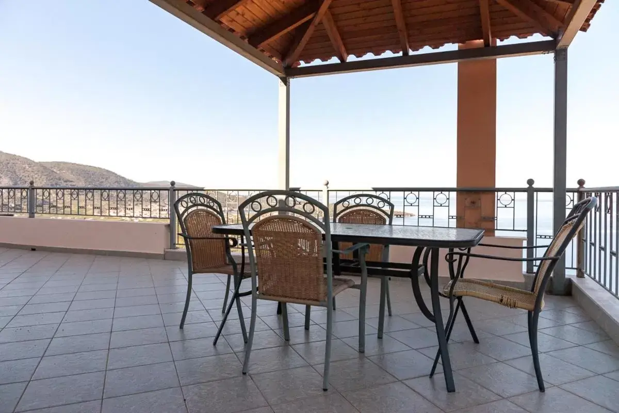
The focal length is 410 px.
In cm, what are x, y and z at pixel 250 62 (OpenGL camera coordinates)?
(-70, 172, -490)

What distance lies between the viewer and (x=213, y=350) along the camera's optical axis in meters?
2.55

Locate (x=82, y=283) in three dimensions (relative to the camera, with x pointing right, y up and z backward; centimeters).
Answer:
(-249, -84, -450)

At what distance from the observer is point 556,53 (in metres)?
4.09

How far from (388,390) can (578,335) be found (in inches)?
66.5

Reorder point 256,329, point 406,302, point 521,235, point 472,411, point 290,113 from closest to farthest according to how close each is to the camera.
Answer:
point 472,411, point 256,329, point 406,302, point 521,235, point 290,113

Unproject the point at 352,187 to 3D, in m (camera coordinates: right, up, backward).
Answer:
(0.54, 0.23, -5.10)

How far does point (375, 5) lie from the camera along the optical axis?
4512 millimetres

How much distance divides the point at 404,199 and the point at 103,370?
3694 mm

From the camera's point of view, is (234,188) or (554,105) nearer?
(554,105)

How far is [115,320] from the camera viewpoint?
3174 mm

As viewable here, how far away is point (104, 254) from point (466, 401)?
19.9ft

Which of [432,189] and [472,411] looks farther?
[432,189]

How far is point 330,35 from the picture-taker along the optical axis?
15.7 ft

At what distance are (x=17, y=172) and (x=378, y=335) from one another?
12576 millimetres

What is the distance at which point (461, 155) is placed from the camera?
543 cm

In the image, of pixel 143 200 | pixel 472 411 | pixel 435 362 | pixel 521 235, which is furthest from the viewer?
pixel 143 200

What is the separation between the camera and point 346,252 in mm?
2441

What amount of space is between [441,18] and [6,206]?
25.7 ft

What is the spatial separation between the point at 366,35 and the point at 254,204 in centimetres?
245

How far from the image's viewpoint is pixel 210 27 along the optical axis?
12.9 ft

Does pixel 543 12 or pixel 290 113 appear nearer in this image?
pixel 543 12

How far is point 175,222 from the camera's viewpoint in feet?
20.3
